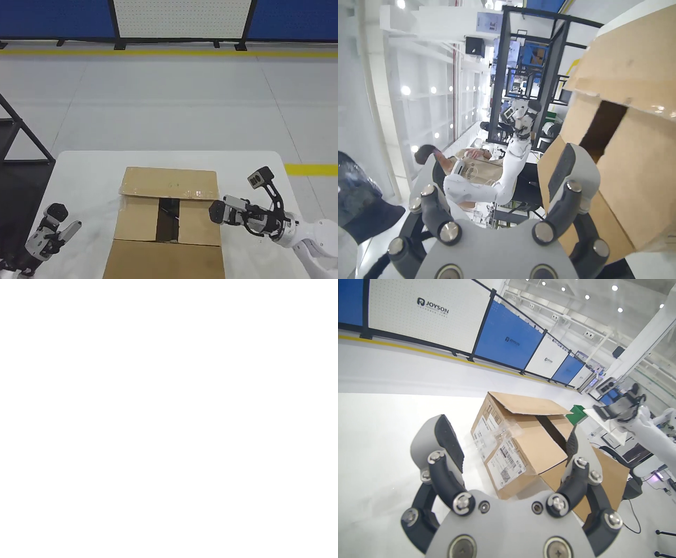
> How far is the spot at [460, 308] located from the box seen at [528, 437]? Tell me briefly.
Straight line: 2.38 m.
> Has the box seen at [528, 437] got more than 0.19 m of space between it and the camera?
Yes
> Tell me how far into the scene the green bin seen at [577, 410] sits, measured from the camera. Tell me briefly.
Somewhere near 1.97 m.
